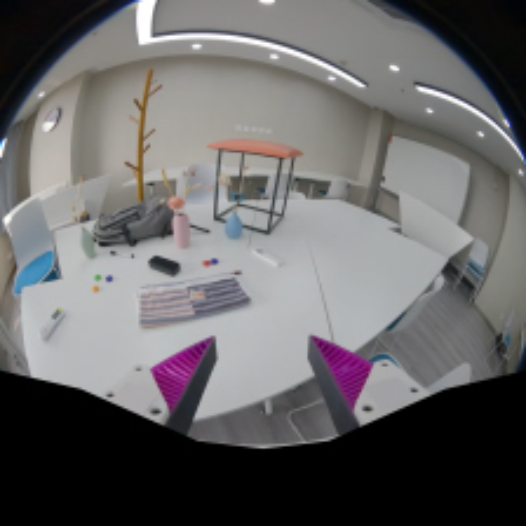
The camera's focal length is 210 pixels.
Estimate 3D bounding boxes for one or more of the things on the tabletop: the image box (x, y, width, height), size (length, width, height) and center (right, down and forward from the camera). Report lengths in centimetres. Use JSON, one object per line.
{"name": "striped cloth", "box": [139, 275, 112, 54], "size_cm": [35.3, 17.7, 1.9], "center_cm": [-23.3, 11.0, 62.2]}

